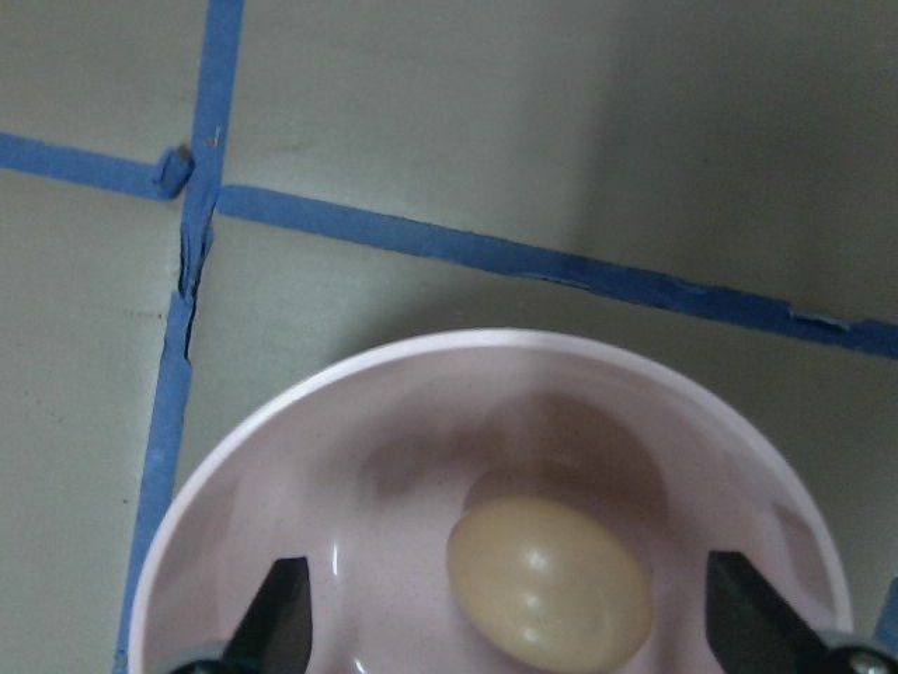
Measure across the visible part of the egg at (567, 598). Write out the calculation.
Real size ≈ 5.8 cm
Edge pixels: (459, 522), (639, 649)
Size in pixels = √((639 − 459)² + (649 − 522)²) = 220 px
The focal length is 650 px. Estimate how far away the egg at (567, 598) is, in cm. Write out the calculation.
Distance from the camera = focal length × real size / size in pixels = 650 × 5.8 / 220 = 17.1 cm
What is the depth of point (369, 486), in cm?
19.0
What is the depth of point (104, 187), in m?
0.187
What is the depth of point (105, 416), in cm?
19.8
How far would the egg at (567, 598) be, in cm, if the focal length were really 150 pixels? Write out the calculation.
Distance from the camera = focal length × real size / size in pixels = 150 × 5.8 / 220 = 4.0 cm
